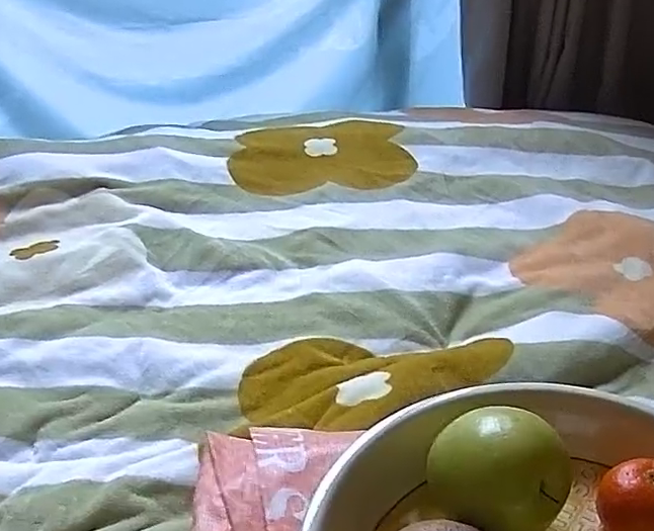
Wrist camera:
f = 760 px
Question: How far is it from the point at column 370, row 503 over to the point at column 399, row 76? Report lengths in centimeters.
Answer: 140.9 centimeters

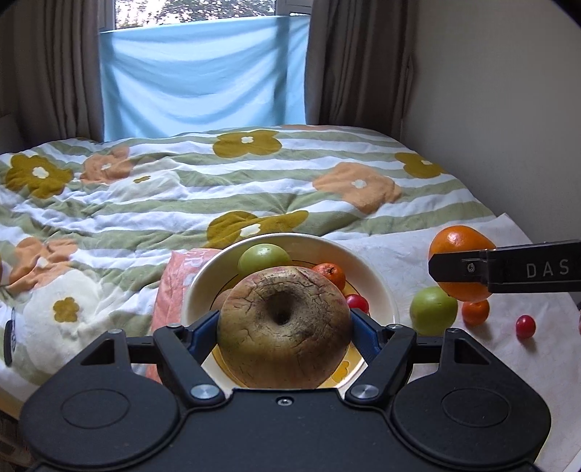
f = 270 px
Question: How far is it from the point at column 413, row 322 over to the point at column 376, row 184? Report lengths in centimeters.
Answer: 66.9 centimeters

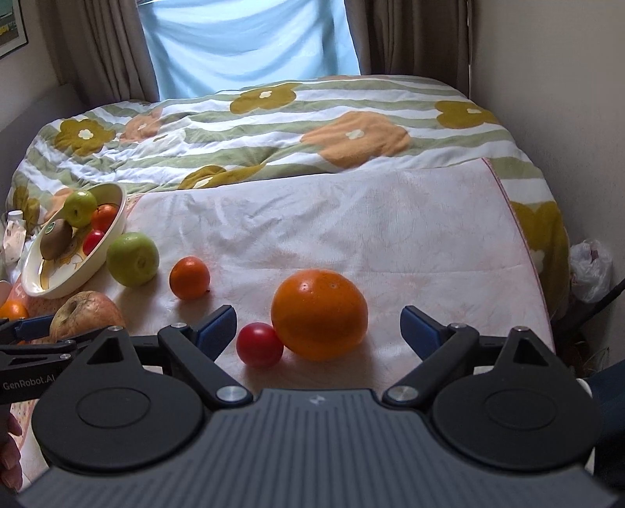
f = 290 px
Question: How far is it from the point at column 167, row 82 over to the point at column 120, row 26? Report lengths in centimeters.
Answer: 48.7 centimeters

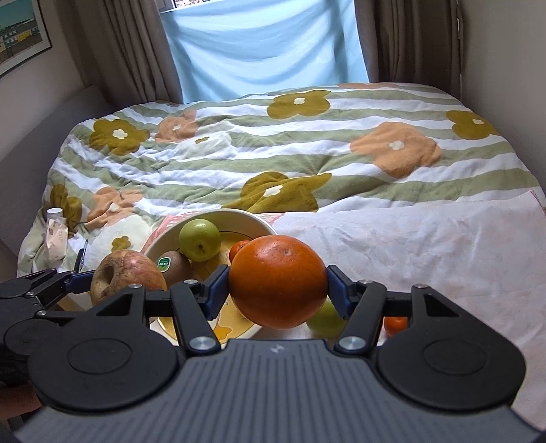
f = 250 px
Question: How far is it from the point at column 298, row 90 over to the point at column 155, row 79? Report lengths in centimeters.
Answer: 88.5 centimeters

